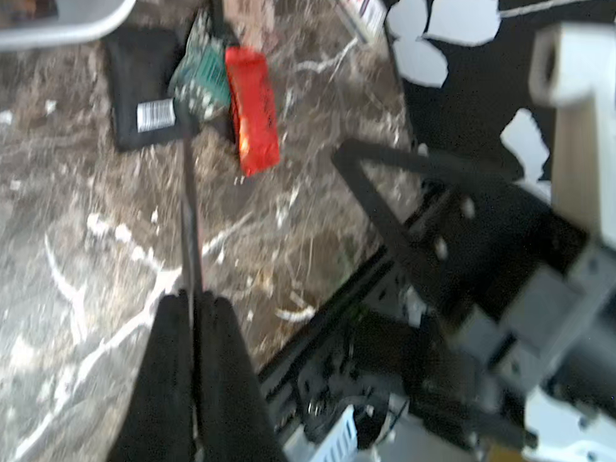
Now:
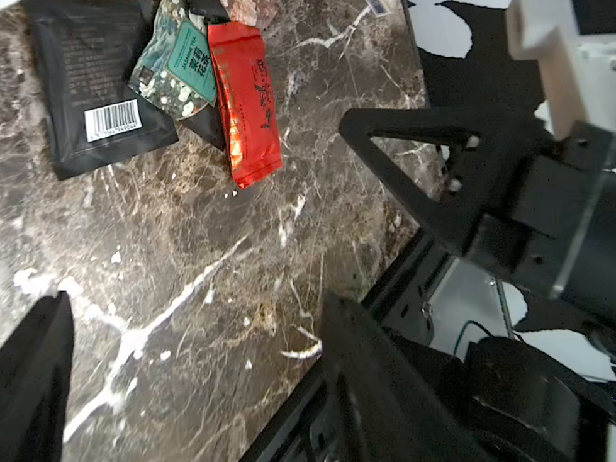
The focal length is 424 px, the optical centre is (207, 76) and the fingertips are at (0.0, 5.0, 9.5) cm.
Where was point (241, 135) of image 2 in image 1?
[248, 135]
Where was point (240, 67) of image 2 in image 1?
[249, 82]
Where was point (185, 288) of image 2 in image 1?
[203, 246]
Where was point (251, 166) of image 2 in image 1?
[255, 160]
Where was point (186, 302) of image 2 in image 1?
[204, 257]
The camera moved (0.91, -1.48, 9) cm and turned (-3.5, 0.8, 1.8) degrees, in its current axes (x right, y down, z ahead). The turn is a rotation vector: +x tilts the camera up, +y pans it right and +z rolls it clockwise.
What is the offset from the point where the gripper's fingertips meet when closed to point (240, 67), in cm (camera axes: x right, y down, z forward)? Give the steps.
Match in image 1: (249, 82)
Lens distortion: small, but non-square pixels can throw off triangulation
Depth ~ 29.5 cm
Right of the camera = (x - centre x) * depth / focal length = (240 - 207) * 29.5 / 424 = 2.3 cm
Down from the camera = (y - centre y) * depth / focal length = (67 - 76) * 29.5 / 424 = -0.6 cm
From the fingertips = (right, down, depth) - fingertips = (2.3, -0.6, 29.5) - (0.0, 5.0, 9.5) = (2.3, -5.6, 20.0) cm
Between the fingers? no
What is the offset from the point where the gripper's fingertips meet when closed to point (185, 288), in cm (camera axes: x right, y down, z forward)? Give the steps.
Match in image 1: (203, 246)
Lens distortion: small
Without the rotation = (203, 246) rotated by (3.5, -0.8, -1.8) degrees = (202, 217)
Parallax in y = 217 - 288 = -71 px
Pixels from centre = 217 - 76 = 141 px
Depth = (focal length * move down - pixels from centre * move ahead) / parallax = (424 * (-1.48) - 141 * 9) / (-71) = (-627.52 - 1269) / (-71) = -1896.52 / (-71) = 26.7 cm
Right of the camera ~ -1.4 cm
Down from the camera ~ 12.6 cm
From the fingertips = (right, down, depth) - fingertips = (-1.4, 12.6, 26.7) - (0.0, 5.0, 9.5) = (-1.4, 7.6, 17.2) cm
Between the fingers? no
